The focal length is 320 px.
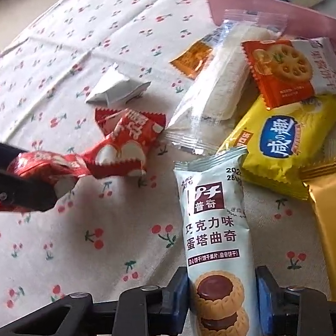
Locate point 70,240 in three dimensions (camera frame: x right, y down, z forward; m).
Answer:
(-0.066, 0.047, 0.205)

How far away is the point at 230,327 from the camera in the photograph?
109mm

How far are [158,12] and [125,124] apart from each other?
0.648 feet

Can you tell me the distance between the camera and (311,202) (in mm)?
160

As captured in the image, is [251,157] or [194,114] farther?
[194,114]

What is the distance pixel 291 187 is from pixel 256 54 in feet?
0.297

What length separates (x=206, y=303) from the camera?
4.56 inches

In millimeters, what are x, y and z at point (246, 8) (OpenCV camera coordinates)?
(61, -138, 247)

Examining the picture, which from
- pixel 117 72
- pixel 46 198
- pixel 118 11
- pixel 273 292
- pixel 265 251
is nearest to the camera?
pixel 273 292

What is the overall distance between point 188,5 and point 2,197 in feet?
0.909

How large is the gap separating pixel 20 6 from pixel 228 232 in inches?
75.76

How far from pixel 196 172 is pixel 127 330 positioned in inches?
3.54

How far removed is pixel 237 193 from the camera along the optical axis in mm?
139

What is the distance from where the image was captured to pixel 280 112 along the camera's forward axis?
0.192 m

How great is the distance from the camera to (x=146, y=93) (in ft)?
0.854

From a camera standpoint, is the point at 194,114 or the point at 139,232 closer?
the point at 139,232

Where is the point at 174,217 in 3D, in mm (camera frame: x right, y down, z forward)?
(4, 29, 193)

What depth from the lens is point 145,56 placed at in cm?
29.1

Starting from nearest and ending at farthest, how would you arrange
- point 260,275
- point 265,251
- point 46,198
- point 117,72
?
1. point 260,275
2. point 265,251
3. point 46,198
4. point 117,72

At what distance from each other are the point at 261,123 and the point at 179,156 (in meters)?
0.059

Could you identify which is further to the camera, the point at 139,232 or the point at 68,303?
the point at 139,232

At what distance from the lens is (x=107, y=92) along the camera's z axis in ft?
0.815

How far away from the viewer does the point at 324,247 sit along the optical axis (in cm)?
14.7
